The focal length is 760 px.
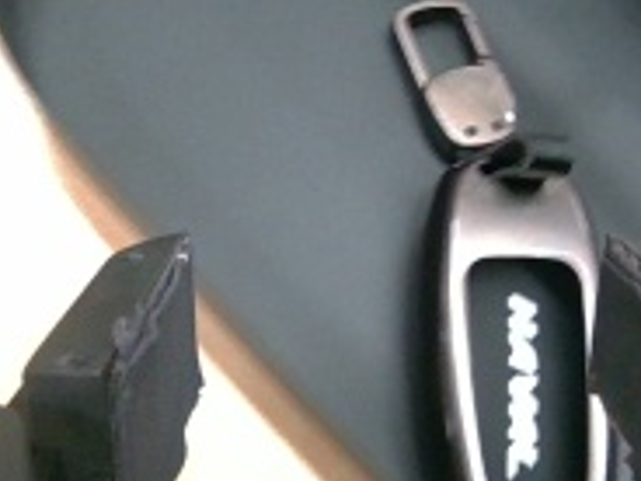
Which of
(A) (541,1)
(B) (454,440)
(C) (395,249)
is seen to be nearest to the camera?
(B) (454,440)

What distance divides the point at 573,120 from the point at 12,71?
0.135m

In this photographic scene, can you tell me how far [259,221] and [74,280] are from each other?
42 millimetres

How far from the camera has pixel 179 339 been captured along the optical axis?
0.091 metres

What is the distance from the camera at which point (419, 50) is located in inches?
7.40

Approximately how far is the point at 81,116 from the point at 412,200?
8.0 centimetres

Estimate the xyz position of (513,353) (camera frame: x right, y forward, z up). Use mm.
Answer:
(39, 152, -23)

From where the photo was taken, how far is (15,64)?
17.8 cm

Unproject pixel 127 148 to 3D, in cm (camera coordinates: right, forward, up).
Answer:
(-4.5, 17.6, 2.1)

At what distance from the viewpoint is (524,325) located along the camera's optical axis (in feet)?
0.508

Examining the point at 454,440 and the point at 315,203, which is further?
the point at 315,203

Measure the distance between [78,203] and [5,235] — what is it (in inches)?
0.67

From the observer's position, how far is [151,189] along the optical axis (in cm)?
17.3

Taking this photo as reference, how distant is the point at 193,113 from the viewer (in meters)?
0.180

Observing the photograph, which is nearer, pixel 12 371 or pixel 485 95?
pixel 12 371

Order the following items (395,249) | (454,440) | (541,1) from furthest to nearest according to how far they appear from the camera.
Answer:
(541,1) → (395,249) → (454,440)

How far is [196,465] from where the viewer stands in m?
0.156

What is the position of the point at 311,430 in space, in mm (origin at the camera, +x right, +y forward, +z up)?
(-2, 160, -40)

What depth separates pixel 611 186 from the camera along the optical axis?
0.182 metres

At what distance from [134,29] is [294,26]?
0.039 m

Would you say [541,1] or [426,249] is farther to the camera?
[541,1]

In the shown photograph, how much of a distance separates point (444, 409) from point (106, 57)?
0.113 metres

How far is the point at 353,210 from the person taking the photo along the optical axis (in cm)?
17.5
